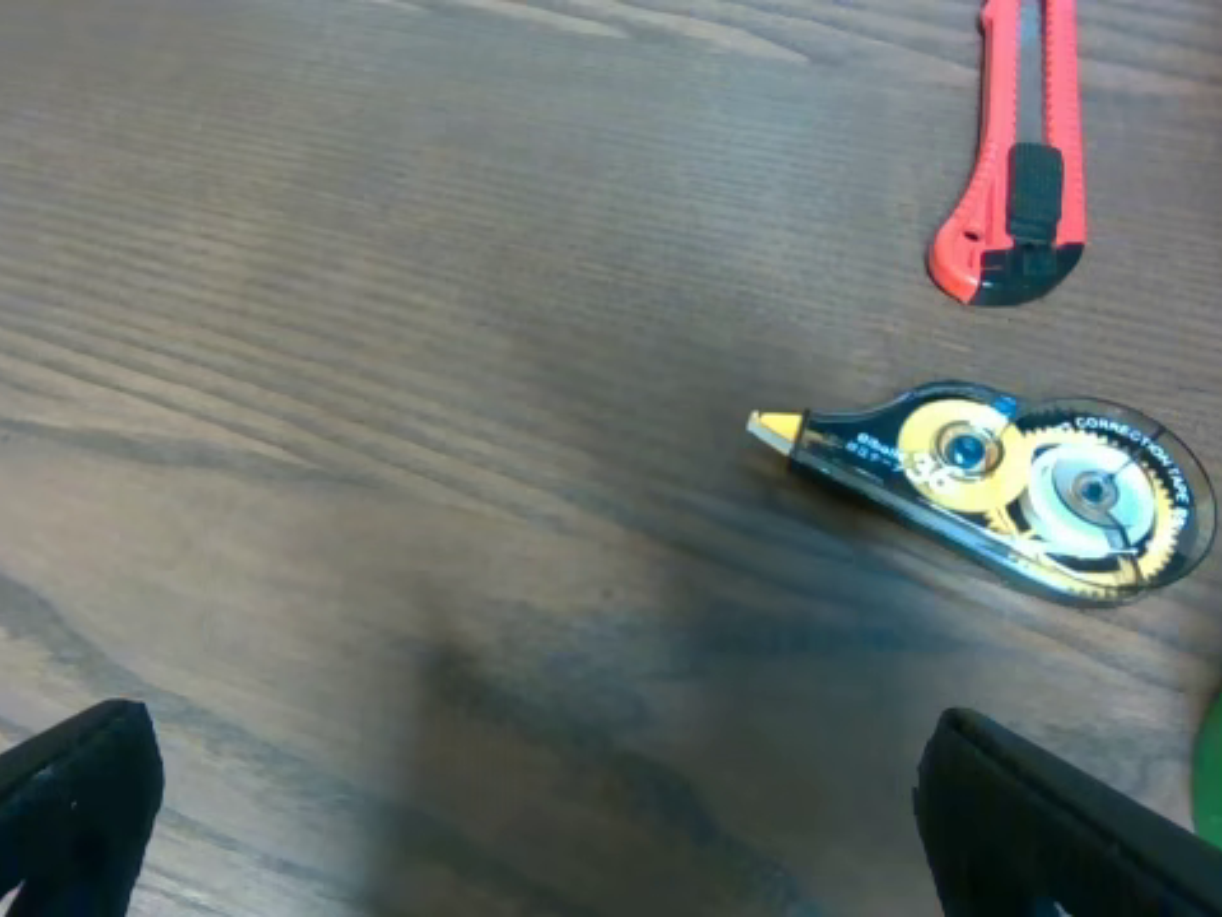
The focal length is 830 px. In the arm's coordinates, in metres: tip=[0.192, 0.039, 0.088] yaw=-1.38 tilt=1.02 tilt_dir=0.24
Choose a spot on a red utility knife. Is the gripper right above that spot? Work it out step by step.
Red utility knife: at (1004, 253)
Spot straight below the gripper: (564, 858)
Gap right in the image ≈ 0.131 m
Gap up in the image ≈ 0.158 m
Image right, in the arm's axes = (cos(yaw), sin(yaw)) = (cos(-1.38), sin(-1.38)) = (0.190, -0.982)
Image up, in the arm's axes = (-sin(yaw), cos(yaw)) = (0.982, 0.190)
Move = gap right × image right + gap up × image up = 0.131 × (0.190, -0.982) + 0.158 × (0.982, 0.190) = (0.180, -0.099) m
New position = tip + move = (0.192, 0.039) + (0.180, -0.099) = (0.372, -0.060) m
Distance to move = √(0.180² + (-0.099)²) = 0.205 m
Lined up (within 0.02 m)? 0.205 ≥ 0.02, so no
